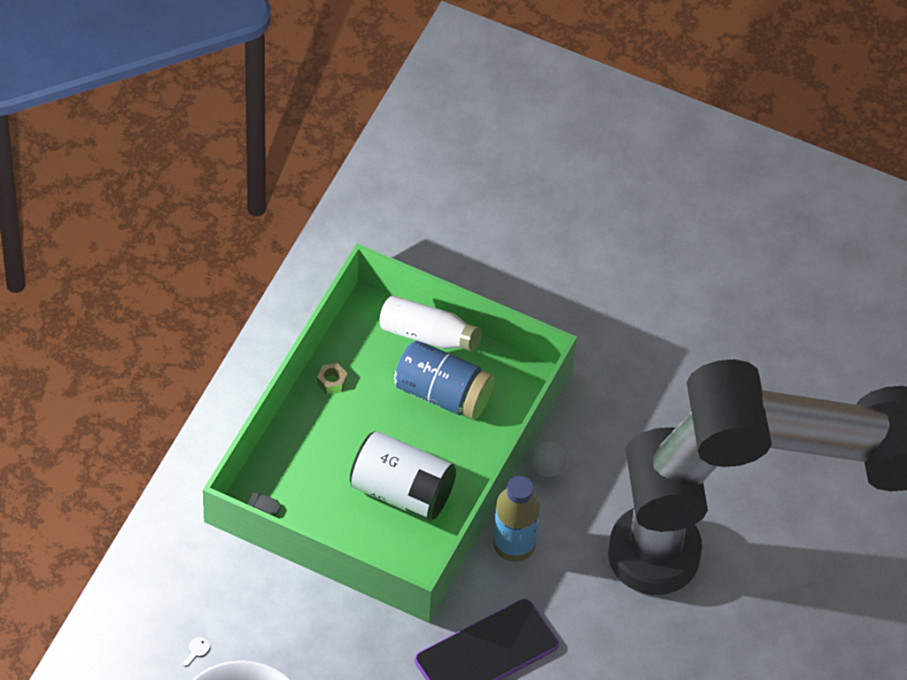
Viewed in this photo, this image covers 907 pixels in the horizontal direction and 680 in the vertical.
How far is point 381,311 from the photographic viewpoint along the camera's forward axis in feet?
14.94

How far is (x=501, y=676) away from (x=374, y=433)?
0.33 m

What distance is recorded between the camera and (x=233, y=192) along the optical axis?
5521mm

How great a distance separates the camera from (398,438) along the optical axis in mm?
4453

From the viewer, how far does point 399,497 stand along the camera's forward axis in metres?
4.35

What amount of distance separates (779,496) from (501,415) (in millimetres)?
350

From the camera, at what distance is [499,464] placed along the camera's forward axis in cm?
435.3

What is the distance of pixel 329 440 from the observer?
4447mm

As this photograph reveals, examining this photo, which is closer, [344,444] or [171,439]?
[344,444]

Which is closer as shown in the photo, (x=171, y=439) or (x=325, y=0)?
(x=171, y=439)

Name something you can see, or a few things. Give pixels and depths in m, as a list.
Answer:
- nut [329,385]: 4.471 m
- plug [265,504]: 4.379 m

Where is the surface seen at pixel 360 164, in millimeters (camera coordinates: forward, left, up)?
(4682, 118, 224)

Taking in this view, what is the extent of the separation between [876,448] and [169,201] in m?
1.66

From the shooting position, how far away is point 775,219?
4659mm

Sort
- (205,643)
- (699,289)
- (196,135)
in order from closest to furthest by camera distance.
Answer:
(205,643)
(699,289)
(196,135)

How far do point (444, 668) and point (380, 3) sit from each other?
1723mm

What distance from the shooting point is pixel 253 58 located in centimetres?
518.0

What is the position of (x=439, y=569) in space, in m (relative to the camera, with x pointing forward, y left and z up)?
(4.270, 0.016, -0.267)
